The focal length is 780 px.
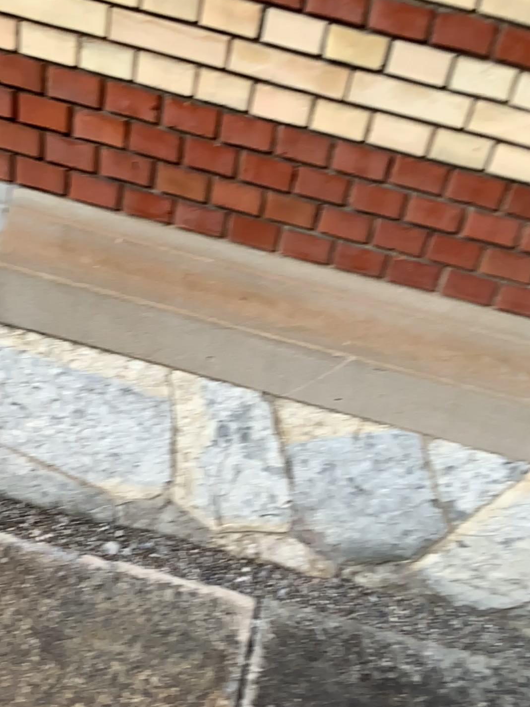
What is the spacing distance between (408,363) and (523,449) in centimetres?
35

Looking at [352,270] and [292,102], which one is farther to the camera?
[352,270]

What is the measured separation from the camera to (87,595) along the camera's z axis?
75.9 inches

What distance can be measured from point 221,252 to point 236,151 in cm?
23

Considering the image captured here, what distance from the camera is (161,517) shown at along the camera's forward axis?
6.85ft

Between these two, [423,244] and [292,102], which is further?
[423,244]

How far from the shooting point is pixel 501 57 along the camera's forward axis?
1.52 m

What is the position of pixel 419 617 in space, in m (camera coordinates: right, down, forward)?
(0.41, 0.70, 2.08)

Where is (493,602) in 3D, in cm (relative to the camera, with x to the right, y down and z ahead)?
(61, 67, 209)

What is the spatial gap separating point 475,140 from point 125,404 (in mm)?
1011

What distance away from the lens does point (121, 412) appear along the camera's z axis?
6.36 ft

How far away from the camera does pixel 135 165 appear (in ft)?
5.68

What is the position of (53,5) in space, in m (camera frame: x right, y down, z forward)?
(-0.43, -0.70, 1.59)

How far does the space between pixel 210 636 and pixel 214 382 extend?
0.62 metres

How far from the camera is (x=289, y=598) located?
2051 millimetres

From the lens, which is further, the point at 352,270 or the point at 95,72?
the point at 352,270

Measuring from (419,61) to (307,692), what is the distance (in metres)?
1.41

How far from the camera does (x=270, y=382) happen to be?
1.83 m

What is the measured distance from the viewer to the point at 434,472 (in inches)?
74.8

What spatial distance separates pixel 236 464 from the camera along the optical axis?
1971 millimetres

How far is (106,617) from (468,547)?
36.2 inches
